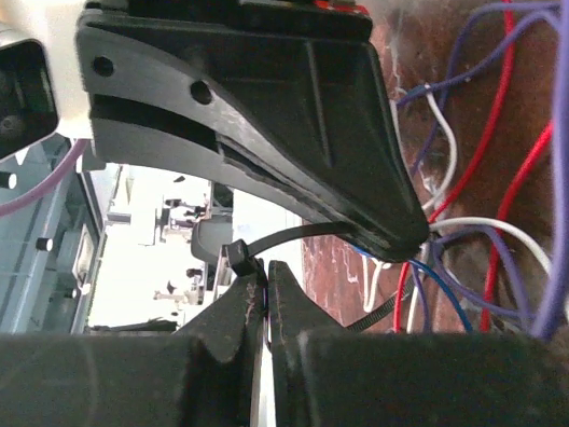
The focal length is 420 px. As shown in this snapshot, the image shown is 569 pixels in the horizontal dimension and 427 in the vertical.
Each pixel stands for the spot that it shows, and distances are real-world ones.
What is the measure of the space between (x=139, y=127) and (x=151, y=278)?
9.762 ft

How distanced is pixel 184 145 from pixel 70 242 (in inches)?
183.60

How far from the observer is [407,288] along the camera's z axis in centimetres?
16.5

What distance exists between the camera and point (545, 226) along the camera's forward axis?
0.335 feet

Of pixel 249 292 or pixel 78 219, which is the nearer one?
pixel 249 292

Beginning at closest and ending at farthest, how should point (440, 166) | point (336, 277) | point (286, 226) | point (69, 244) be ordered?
point (440, 166) → point (336, 277) → point (286, 226) → point (69, 244)

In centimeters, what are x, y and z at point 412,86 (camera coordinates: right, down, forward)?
(5.3, -5.3, 17.8)

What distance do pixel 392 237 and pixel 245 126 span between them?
5.6 centimetres

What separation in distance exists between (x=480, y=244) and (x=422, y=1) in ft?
0.36

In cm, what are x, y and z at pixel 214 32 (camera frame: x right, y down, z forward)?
(-2.2, -5.8, 13.4)

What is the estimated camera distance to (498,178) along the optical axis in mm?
120

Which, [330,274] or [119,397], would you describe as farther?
[330,274]

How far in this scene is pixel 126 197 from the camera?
3.18 m

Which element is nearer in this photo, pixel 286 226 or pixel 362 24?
pixel 362 24

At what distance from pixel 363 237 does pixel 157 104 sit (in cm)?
8.2

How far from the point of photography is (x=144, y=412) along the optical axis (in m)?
0.03

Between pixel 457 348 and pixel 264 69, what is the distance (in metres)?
0.13

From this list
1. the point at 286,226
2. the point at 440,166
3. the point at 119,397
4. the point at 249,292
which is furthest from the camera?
the point at 286,226

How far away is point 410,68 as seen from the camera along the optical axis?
18.2 centimetres

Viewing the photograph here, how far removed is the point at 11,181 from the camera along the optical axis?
11.150 feet

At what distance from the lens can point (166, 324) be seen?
104.4 centimetres

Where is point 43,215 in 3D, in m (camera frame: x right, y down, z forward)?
(-2.379, 0.017, 4.076)

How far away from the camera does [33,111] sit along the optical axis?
16.9cm
